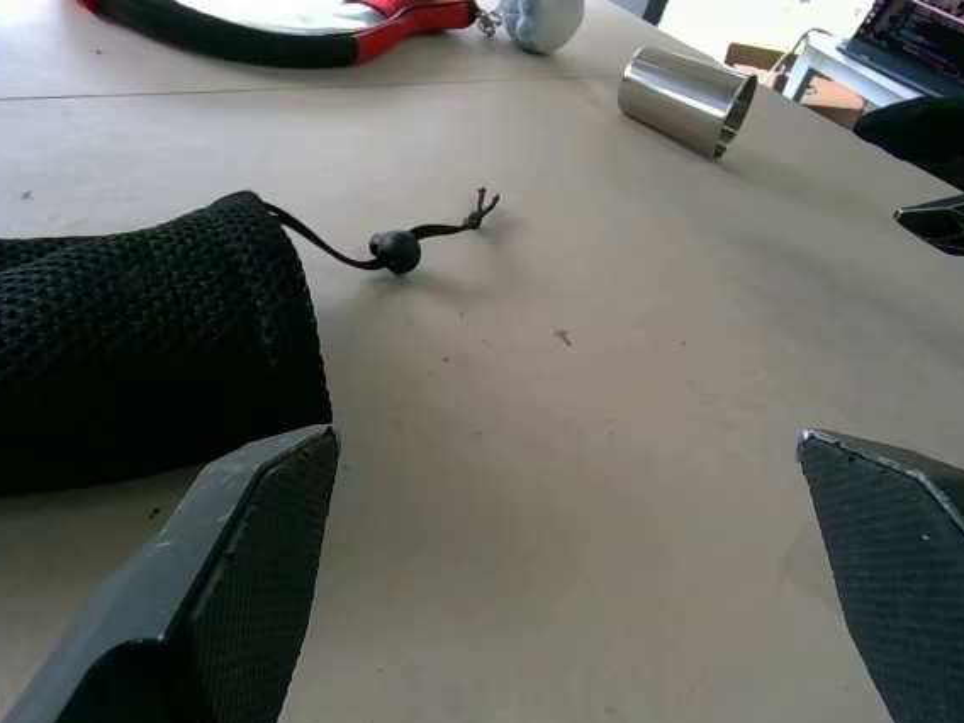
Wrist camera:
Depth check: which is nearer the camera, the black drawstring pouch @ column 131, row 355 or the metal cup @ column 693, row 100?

The black drawstring pouch

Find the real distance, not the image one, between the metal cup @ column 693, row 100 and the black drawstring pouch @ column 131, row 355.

Approx. 0.392 m

